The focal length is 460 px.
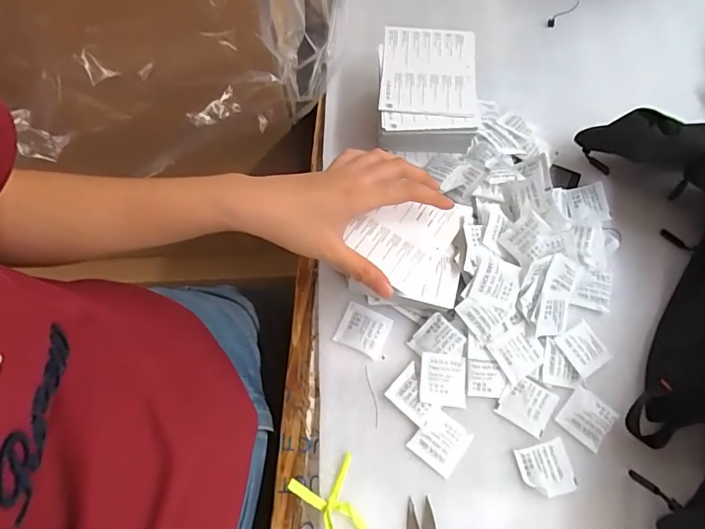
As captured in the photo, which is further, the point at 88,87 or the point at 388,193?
the point at 88,87

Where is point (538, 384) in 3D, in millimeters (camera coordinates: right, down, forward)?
(160, 103, 393)

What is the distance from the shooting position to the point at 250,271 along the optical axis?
0.89 m

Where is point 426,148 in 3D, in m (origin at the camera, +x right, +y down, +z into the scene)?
(0.076, -0.119, 0.470)

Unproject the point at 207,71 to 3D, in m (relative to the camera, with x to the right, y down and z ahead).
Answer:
(-0.134, -0.179, 0.432)

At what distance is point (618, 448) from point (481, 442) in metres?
0.11

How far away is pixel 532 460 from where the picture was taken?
0.37 m

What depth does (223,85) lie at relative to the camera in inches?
17.38

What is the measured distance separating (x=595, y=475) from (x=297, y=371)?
10.31 inches

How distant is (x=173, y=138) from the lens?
517mm

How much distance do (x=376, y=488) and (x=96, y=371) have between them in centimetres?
22.3

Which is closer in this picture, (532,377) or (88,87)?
(532,377)

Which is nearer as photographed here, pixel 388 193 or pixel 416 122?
pixel 388 193

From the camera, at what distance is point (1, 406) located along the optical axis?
20.6 cm

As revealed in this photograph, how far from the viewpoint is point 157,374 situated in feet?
1.03

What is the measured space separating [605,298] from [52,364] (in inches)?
16.99

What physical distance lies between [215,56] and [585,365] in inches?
16.83

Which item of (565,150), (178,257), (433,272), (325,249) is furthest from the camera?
(178,257)

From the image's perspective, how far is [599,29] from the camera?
1.960 ft

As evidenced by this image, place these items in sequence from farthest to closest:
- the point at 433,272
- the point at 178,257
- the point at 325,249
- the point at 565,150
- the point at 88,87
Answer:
the point at 178,257 → the point at 565,150 → the point at 88,87 → the point at 433,272 → the point at 325,249

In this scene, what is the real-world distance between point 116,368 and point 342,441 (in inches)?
7.34

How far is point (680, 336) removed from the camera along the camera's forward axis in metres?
0.39

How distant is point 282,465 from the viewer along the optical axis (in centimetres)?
38.0
